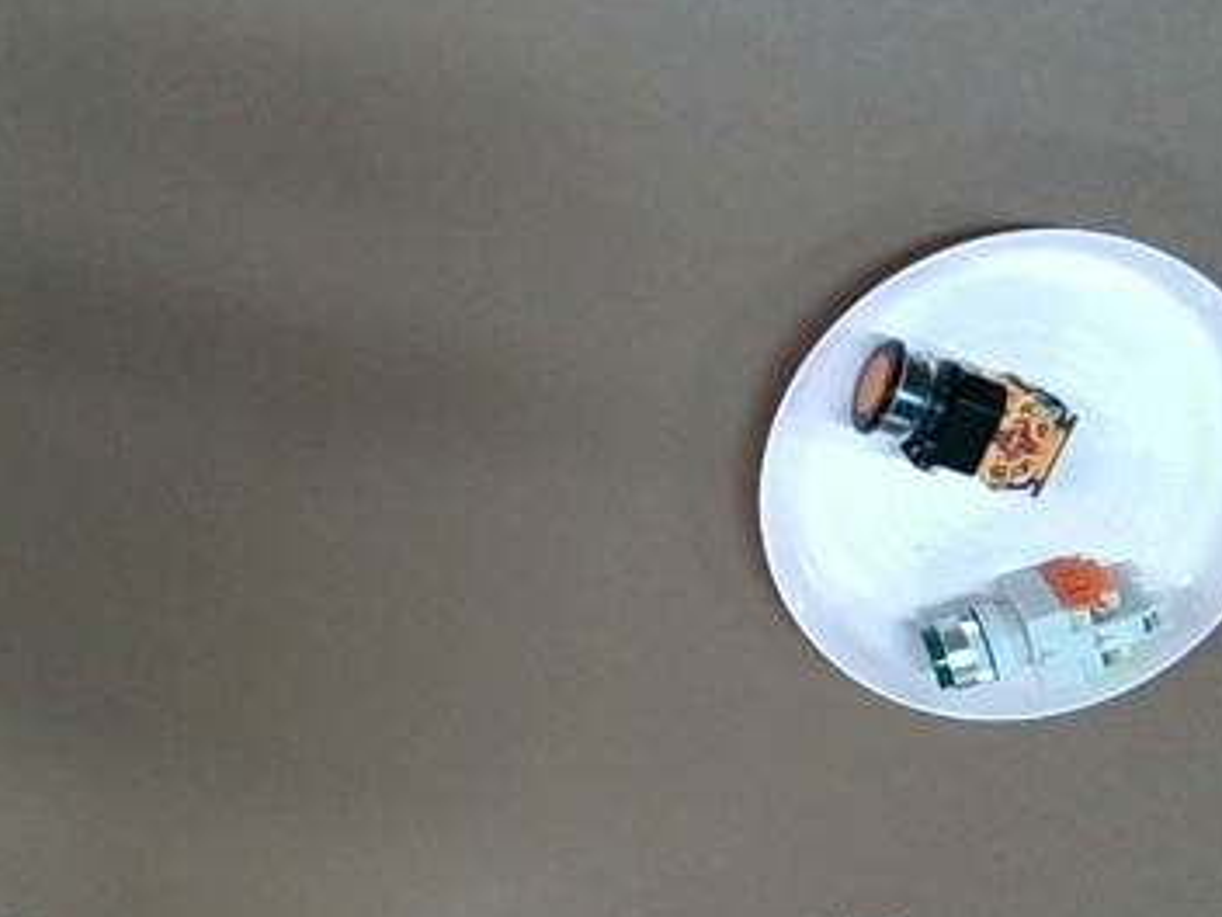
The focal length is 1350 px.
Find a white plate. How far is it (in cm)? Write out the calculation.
Location: (1171, 477)
Endpoints: (1025, 230), (1025, 717)
Size in the image = 717 - 230 = 487 px
Actual size ≈ 17.9 cm
Distance = focal length · actual size / size in the image = 1350 · 17.9 / 487 = 49.6 cm
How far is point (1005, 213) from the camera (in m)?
0.455
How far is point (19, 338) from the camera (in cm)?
48.3
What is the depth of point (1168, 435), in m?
0.474
